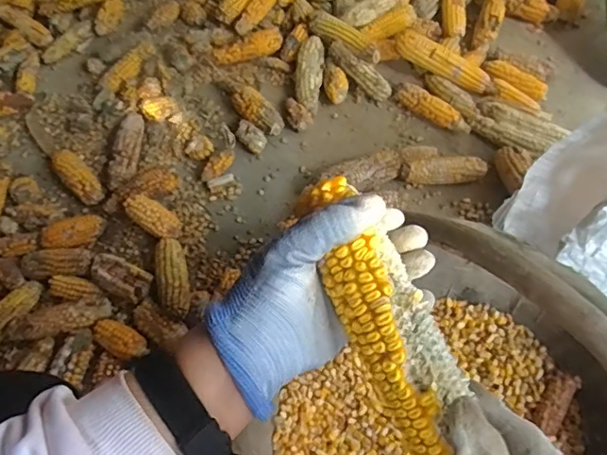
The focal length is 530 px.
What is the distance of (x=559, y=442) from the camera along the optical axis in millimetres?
592

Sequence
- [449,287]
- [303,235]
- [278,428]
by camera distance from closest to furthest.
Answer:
[303,235] → [278,428] → [449,287]

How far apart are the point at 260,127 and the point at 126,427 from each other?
0.72 meters

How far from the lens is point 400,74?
3.278ft

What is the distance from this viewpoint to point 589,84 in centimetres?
100.7

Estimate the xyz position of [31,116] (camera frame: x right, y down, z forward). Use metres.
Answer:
(-0.522, -0.213, 1.004)

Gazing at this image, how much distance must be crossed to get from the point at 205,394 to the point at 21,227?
0.70 meters

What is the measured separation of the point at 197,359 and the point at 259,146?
66.4 centimetres

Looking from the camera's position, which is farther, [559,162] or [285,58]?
[285,58]

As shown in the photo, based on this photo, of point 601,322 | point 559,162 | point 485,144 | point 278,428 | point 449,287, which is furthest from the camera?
point 485,144

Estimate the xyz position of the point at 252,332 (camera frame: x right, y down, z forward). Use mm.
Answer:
(-28, 58, 290)

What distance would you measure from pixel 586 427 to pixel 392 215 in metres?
0.45

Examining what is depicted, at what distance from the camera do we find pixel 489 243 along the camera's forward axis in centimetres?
36.0

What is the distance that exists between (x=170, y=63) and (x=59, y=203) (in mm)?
339

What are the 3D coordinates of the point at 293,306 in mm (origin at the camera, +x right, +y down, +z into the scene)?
(-6, 44, 293)

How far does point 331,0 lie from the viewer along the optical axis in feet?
3.42

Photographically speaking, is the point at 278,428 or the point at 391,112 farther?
the point at 391,112

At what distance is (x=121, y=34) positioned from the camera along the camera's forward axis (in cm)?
109.9

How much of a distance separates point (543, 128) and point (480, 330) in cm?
40.2

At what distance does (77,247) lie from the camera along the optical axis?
0.82 m

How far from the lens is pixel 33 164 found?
94.7cm

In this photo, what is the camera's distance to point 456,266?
0.67 metres

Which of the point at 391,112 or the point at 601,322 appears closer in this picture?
the point at 601,322
